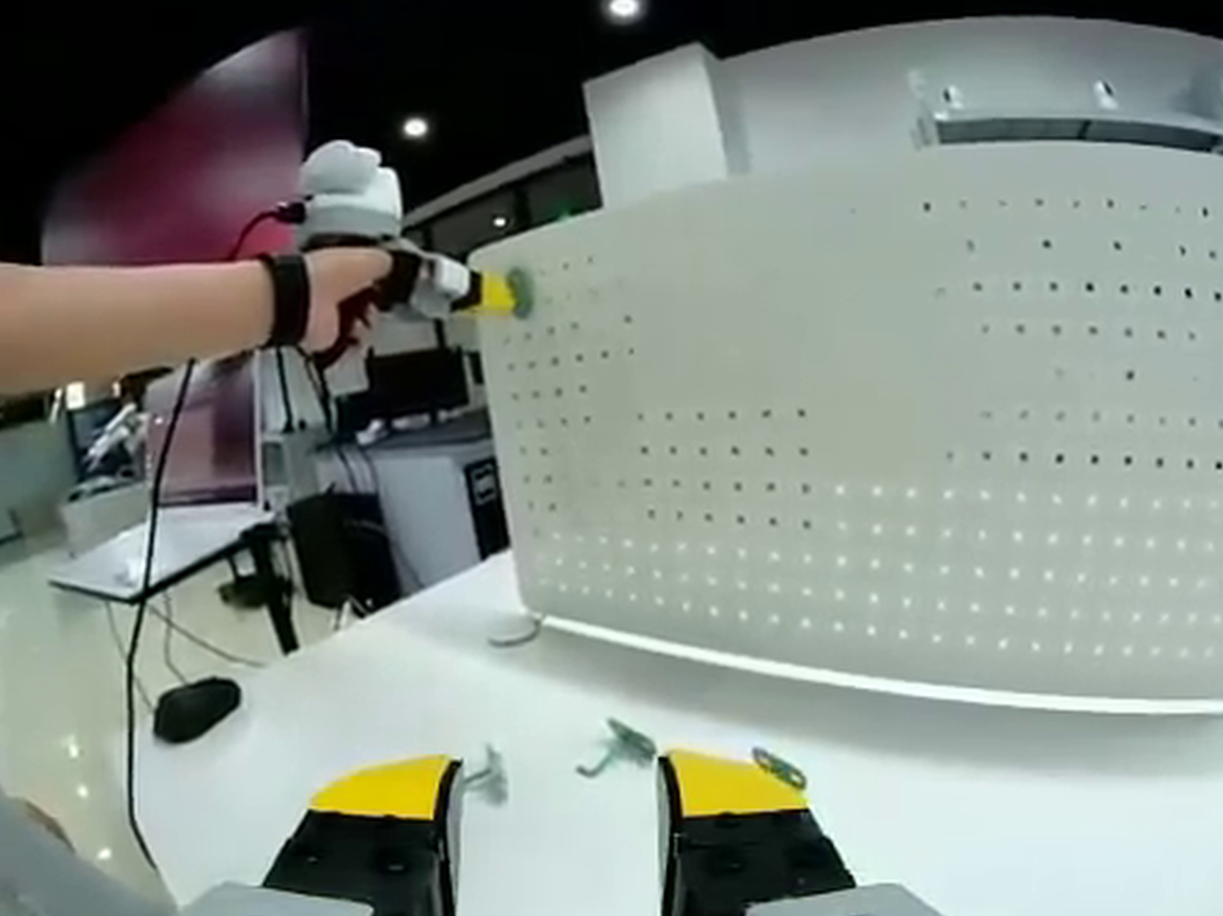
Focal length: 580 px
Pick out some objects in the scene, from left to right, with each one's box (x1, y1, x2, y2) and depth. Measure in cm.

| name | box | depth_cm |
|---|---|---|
| maroon panel | [44, 33, 304, 505] | 57.8 |
| white table | [49, 505, 277, 603] | 67.9 |
| black computer mouse | [154, 677, 241, 743] | 41.1 |
| black wristband | [261, 252, 310, 348] | 29.9 |
| black computer monitor | [365, 348, 469, 420] | 312.7 |

